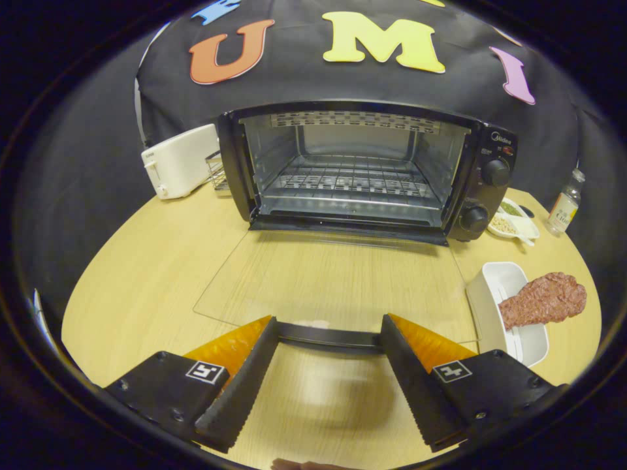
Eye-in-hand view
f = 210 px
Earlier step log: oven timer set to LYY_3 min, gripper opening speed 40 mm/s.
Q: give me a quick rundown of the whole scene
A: A black toaster oven with its door open sits on a light wood table, with a white toaster to its left and a bottle, a small white dish and a white container holding a reddish-brown item to its right. Colourful letters hang on a dark cloth behind it. Two gripper fingers with orange parts and printed markers reach in from the bottom.
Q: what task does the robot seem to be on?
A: Looks like a cooking setup, maybe putting food in the open oven, but nothing is in the gripper's grasp yet.
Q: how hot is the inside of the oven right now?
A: Can't tell the oven's temperature from a photo.
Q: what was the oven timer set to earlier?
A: LYY_3 min
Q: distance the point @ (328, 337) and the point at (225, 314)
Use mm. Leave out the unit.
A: 127
